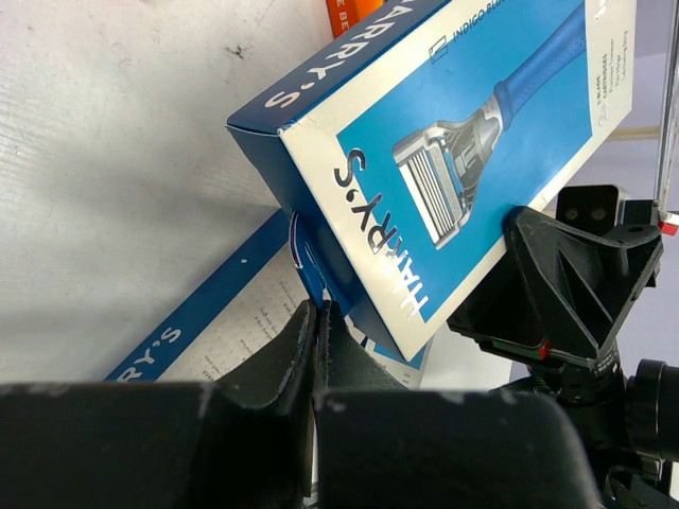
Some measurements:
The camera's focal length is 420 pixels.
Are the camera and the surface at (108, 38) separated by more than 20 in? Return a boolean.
false

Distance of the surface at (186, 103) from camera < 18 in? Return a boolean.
true

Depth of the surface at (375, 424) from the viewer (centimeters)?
3.1 cm

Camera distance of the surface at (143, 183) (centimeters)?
20.6 cm

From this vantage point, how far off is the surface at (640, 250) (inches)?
9.0 in

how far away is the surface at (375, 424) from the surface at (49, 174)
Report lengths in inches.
7.7 in

